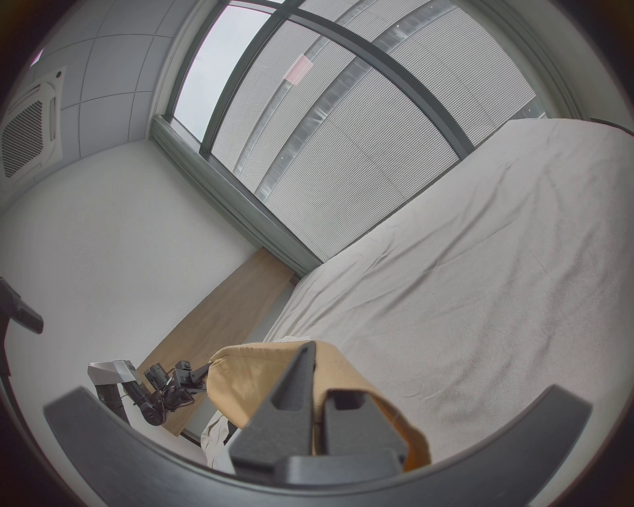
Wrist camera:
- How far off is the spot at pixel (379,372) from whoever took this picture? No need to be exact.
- 12 inches
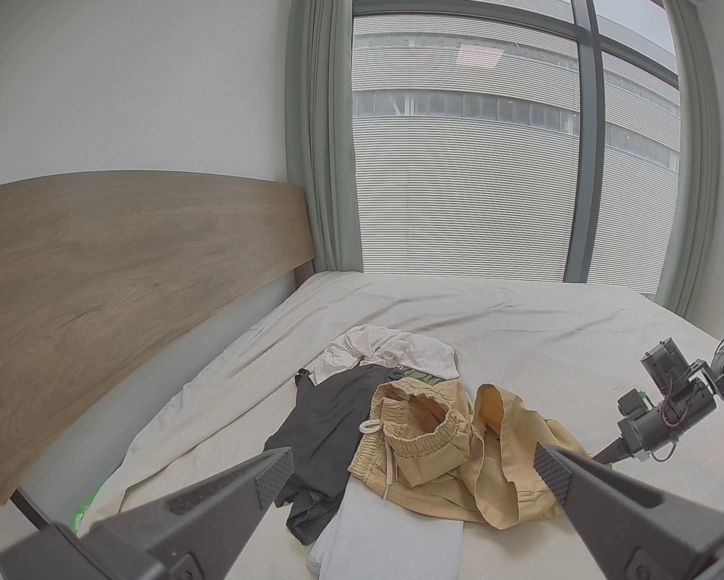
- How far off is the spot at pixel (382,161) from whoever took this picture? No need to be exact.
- 55 inches
